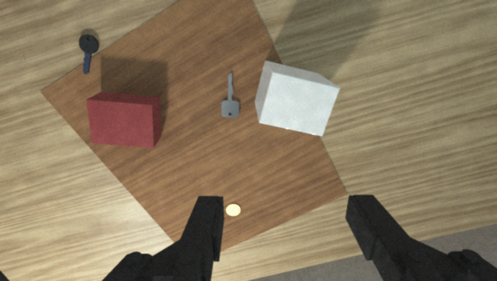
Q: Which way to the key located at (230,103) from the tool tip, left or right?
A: left
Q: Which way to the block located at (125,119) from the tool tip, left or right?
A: left
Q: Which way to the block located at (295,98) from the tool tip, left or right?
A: right
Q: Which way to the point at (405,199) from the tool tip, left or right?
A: right
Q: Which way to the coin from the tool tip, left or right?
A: left
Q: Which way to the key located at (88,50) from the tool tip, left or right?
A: left
